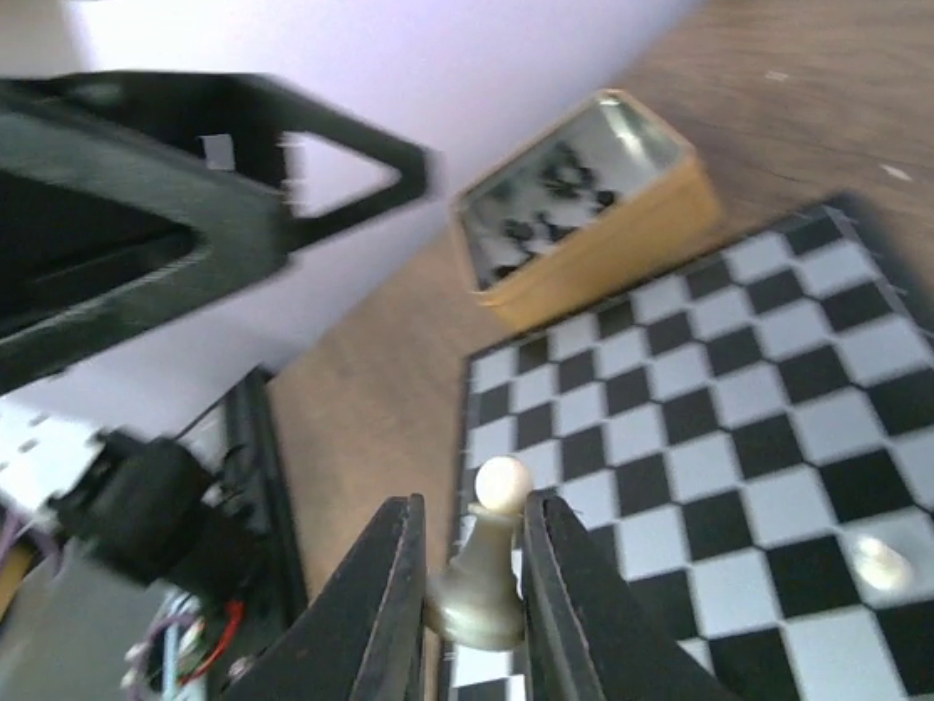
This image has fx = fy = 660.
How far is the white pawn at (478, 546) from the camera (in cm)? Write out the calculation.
Physical size ≈ 2.4 cm
Edge pixels: (472, 647), (483, 465)
Apparent size = √((483 − 472)² + (647 − 465)²) = 182 px
Distance from the camera = focal length × physical size ÷ apparent size = 660 × 2.4 ÷ 182 = 8.7 cm
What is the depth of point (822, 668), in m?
0.235
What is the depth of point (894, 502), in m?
0.258
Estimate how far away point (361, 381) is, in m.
0.602
